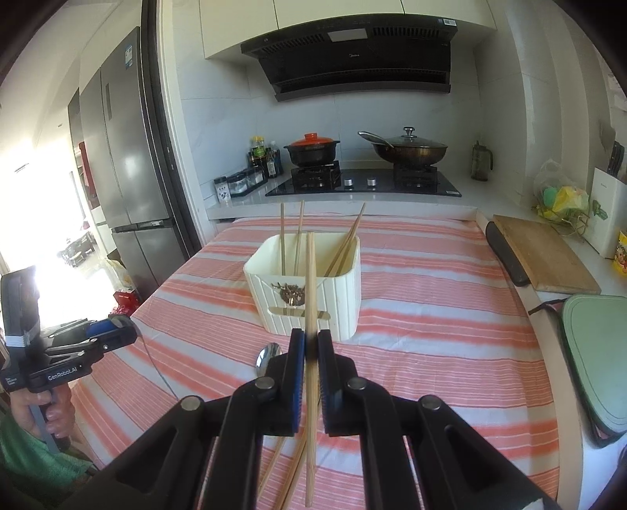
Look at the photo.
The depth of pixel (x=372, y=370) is 31.4 centimeters.
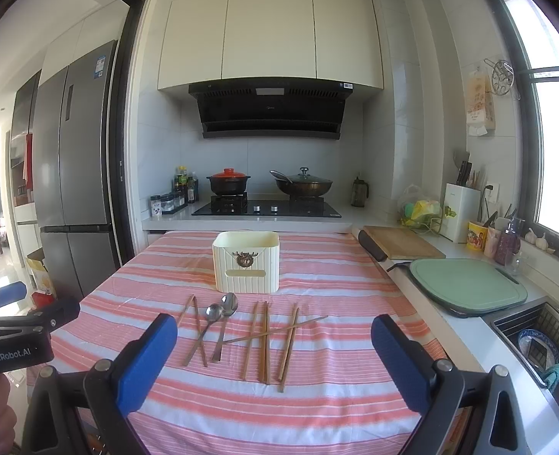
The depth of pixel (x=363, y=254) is 83.5 centimeters.
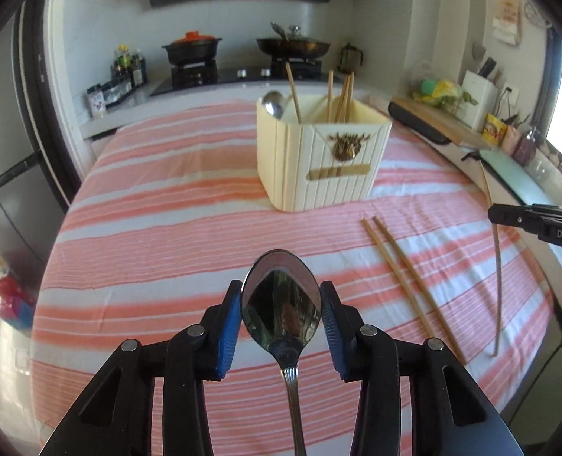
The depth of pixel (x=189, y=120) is 53.6 centimeters.
